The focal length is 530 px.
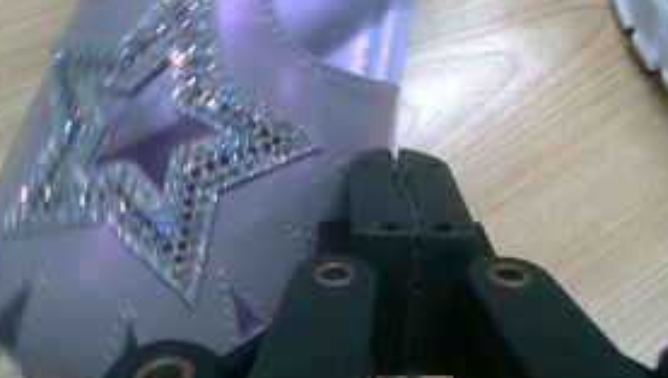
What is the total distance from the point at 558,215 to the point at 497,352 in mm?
85

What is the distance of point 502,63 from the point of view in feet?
0.50

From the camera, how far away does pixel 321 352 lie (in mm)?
61

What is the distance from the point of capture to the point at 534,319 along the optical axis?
6.6cm

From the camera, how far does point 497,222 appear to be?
13.6 centimetres

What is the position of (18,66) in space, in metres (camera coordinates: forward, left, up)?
(0.134, 0.078, 0.031)

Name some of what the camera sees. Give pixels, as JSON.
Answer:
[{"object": "glittering star", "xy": [165, 160]}]

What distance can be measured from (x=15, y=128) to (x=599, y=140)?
154 millimetres

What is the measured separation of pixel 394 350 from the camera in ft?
0.28

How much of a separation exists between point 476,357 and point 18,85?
12.4cm

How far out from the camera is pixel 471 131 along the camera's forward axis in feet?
0.47

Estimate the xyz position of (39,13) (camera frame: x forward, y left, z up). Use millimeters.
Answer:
(139, 76, 45)

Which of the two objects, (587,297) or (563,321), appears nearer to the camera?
(563,321)

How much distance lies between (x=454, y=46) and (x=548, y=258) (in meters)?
0.07

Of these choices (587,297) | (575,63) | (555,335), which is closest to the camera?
(555,335)

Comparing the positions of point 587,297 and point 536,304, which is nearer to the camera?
point 536,304

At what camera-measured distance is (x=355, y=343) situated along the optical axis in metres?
0.06

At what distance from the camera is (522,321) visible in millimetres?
65
